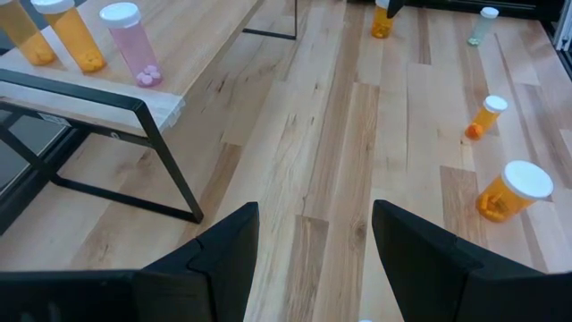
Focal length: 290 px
Q1. by how far is the small pink white-capped bottle at <120, 14> above or below the gripper axis in the wrist cam image
(Unit: millimetres) A rough figure will do.
A1. 86 mm up

Q2. lateral offset of the small orange bottle at <495, 104> from the end effector's fingertips. (Unit: millimetres) A rough figure will do.
A2. 255 mm to the right

Q3. How much do the fingers need to go left or right to get in line with the small pink white-capped bottle at <120, 14>? (Unit: millimetres) A rough figure will do.
A3. 132 mm to the left

Q4. How far forward of the tool tip is the small orange bottle at <495, 104>, along the tool axis? (Unit: millimetres) A rough figure will do.
A4. approximately 278 mm

Q5. How far must I push the gripper forward so the fingertips line up with the small pink white-capped bottle at <120, 14>? (Unit: millimetres) A rough figure will do.
A5. approximately 134 mm

